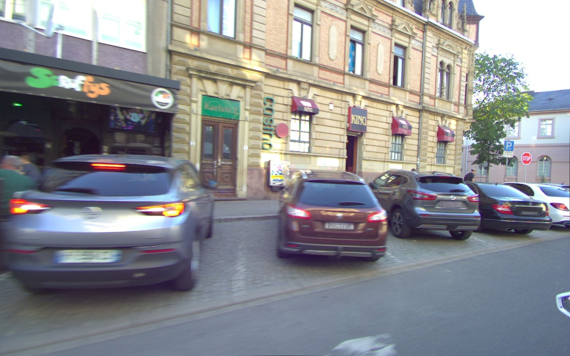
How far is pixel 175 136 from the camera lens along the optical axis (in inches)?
399

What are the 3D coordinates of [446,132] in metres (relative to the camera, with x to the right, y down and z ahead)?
(10.16, -2.94, 18.64)

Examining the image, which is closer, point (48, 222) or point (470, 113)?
point (48, 222)

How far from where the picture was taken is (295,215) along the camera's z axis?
438 cm

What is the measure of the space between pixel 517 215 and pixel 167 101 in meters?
9.78

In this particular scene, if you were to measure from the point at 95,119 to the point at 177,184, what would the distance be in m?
7.61

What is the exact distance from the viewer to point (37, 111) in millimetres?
8206

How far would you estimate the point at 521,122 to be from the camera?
36.0m

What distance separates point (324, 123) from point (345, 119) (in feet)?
4.47

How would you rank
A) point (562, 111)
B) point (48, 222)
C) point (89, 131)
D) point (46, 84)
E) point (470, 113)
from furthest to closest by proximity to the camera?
point (562, 111)
point (470, 113)
point (89, 131)
point (46, 84)
point (48, 222)

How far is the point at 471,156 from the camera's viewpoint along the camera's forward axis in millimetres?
39088

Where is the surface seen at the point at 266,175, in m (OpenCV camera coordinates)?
(-0.85, -0.18, 12.23)

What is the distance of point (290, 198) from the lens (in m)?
4.43

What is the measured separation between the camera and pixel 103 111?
29.5ft

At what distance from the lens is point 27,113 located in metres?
8.17

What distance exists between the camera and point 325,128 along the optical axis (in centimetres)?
1396

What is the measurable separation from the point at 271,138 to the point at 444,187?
7.48 metres

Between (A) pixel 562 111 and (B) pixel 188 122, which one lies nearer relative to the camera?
(B) pixel 188 122

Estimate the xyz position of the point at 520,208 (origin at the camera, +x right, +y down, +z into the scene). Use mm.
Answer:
(6129, 712, 7684)

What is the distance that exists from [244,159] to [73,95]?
232 inches

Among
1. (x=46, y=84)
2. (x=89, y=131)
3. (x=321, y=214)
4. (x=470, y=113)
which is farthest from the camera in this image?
(x=470, y=113)

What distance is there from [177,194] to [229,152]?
8.41m

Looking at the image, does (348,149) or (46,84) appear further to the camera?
(348,149)
